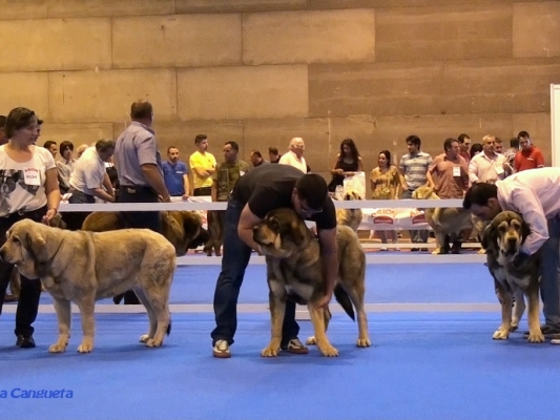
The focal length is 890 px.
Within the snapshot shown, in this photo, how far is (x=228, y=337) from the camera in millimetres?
5131

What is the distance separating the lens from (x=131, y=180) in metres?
6.87

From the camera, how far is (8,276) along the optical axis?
18.4ft

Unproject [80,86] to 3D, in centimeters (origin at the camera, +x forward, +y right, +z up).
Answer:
(1510, -340, 210)

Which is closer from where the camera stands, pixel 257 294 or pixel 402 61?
pixel 257 294

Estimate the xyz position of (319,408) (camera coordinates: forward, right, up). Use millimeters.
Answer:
(3763, 170, -845)

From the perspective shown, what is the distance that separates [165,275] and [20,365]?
41.0 inches

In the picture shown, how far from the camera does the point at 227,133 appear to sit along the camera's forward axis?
14.9 m

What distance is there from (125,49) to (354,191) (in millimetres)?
5377

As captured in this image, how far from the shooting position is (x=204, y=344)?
5.58m

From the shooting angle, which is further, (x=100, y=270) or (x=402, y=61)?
(x=402, y=61)

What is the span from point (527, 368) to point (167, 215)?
3.98 m

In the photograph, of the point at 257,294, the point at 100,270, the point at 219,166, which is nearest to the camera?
the point at 100,270

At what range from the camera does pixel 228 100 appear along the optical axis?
48.9ft

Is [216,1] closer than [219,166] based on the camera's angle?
No

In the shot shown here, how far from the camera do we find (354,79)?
1458cm

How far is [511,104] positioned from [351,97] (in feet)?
8.46

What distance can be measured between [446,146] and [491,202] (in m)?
7.23

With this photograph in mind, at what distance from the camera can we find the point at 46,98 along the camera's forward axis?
15.2 metres

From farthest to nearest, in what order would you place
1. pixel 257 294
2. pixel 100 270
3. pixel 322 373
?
1. pixel 257 294
2. pixel 100 270
3. pixel 322 373

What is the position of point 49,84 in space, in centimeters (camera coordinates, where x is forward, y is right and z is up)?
(1518, -393, 215)

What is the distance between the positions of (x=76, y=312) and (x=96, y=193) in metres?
1.18

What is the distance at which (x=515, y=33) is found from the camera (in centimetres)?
1421
